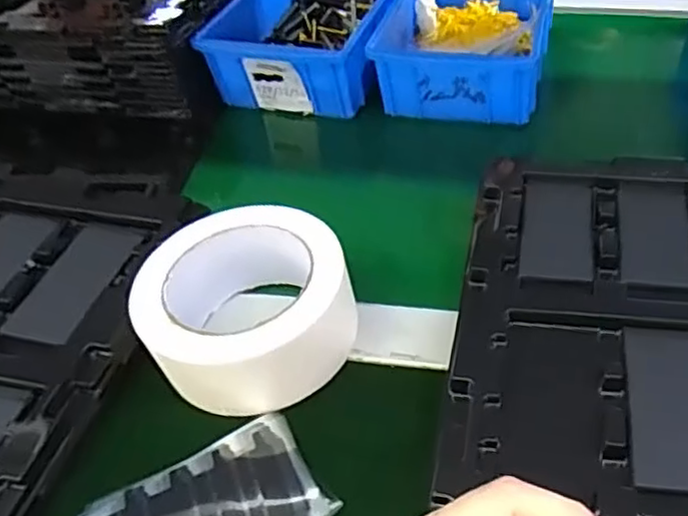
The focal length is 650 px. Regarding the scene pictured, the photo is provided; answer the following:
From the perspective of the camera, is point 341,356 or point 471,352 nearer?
point 471,352

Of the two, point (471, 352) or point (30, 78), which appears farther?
point (30, 78)

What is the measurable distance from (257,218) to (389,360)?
114mm

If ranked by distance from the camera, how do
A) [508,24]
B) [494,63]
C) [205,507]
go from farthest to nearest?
[508,24], [494,63], [205,507]

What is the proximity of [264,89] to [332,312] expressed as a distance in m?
0.290

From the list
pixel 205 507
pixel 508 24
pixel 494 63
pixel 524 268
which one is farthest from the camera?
pixel 508 24

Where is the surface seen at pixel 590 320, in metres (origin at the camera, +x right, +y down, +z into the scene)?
(0.136, 0.034, 0.339)

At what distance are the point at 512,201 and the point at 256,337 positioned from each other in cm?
18.3

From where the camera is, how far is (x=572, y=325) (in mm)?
341

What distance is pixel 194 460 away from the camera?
1.177 ft

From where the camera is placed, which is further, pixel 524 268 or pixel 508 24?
pixel 508 24

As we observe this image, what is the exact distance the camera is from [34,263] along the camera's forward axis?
465 mm

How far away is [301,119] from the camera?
59.7cm

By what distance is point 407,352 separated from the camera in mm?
383

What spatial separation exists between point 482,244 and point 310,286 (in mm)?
107

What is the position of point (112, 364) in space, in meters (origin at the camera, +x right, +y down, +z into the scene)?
(-0.128, 0.061, 0.405)

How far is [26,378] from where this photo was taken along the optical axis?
0.399m

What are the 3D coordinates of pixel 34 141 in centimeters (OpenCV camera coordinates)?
(-25.6, -9.9, 62.2)

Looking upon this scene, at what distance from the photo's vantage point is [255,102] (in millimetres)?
600

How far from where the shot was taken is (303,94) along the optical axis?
573mm

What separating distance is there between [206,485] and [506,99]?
35.4 cm

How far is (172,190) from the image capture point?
1.754ft

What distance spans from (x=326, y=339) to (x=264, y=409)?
0.051m
